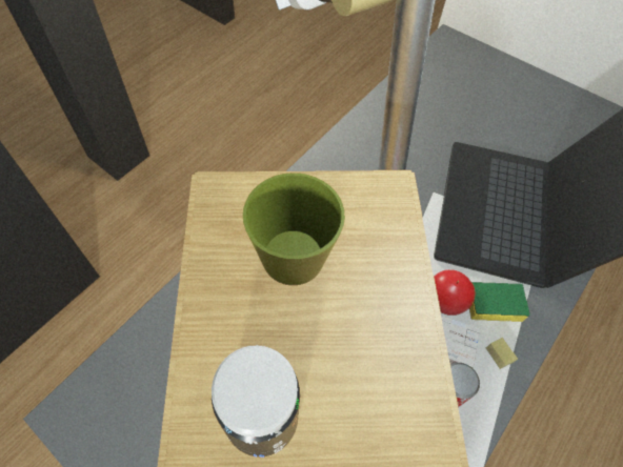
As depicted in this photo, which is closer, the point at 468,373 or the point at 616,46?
the point at 468,373

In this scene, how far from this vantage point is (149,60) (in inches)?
92.38

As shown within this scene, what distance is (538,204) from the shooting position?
1.07 metres

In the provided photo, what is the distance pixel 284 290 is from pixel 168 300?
516 mm

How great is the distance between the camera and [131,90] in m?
2.24

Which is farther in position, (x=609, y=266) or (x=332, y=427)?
(x=609, y=266)

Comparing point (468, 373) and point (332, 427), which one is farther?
point (468, 373)

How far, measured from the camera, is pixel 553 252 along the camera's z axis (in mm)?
991

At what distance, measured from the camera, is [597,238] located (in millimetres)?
895

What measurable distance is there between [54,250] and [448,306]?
119.0 cm

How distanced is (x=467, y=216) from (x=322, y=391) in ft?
2.31

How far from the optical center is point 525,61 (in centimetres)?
132.1

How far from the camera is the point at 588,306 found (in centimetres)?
178.5

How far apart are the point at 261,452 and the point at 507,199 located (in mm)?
859

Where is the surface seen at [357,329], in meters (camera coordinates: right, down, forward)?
(0.042, 0.091, 0.475)

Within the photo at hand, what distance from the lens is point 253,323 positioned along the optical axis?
473 mm

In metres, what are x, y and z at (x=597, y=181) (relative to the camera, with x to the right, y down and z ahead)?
(0.534, -0.098, 0.954)
